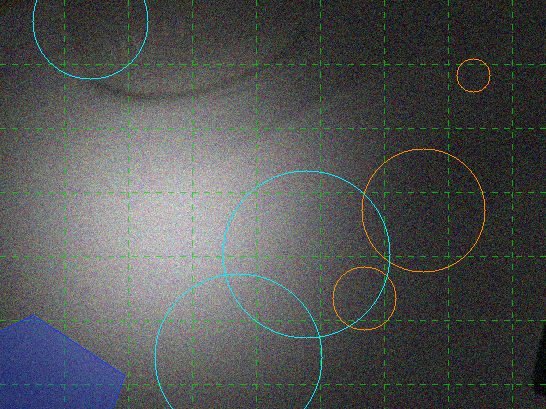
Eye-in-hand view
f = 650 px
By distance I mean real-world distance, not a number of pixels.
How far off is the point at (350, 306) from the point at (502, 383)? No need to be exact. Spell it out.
Five centimetres.

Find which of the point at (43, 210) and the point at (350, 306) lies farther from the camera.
The point at (43, 210).

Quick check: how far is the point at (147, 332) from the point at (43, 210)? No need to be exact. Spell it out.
Nine centimetres.

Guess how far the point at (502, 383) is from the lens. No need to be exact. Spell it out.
Eighteen centimetres.

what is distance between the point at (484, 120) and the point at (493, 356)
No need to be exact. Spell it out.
Thirteen centimetres.

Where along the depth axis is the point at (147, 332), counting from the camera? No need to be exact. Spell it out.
Twenty centimetres.

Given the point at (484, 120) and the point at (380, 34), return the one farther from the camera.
The point at (380, 34).

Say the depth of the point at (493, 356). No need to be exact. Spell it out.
Nineteen centimetres.

